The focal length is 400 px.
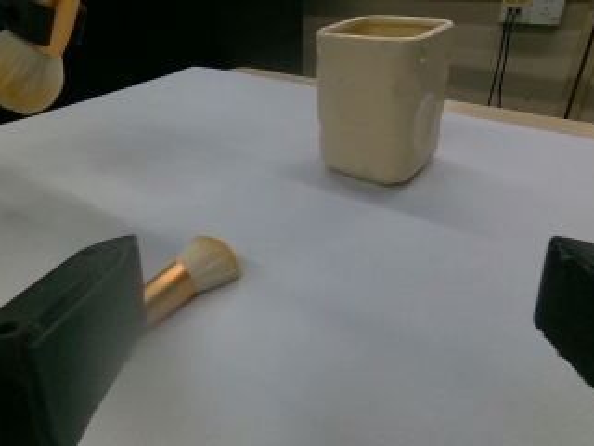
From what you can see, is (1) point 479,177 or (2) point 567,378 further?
(1) point 479,177

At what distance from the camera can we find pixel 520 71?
130.8 cm

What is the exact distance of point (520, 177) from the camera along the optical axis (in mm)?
314

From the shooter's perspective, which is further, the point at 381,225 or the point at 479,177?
the point at 479,177

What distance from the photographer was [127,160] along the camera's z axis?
1.276ft

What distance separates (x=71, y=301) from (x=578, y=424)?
0.607 ft

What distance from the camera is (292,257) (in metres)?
0.25

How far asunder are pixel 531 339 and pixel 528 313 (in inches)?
0.66

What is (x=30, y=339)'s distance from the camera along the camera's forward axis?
5.6cm

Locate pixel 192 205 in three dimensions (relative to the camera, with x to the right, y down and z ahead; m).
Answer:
(-0.081, -0.014, 0.312)

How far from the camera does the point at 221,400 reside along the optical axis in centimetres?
17.6

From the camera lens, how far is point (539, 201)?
28.5 centimetres

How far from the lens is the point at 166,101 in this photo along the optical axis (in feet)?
1.76

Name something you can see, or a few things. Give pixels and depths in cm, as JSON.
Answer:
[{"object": "cup", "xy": [383, 99], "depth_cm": 27.2}, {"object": "small brush", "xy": [192, 270], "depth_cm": 22.0}]

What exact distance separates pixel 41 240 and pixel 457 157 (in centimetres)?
33.4

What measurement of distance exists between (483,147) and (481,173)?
0.165 ft

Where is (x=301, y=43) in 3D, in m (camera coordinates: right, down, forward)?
(0.018, -0.655, 1.468)

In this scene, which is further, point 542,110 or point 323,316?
point 542,110
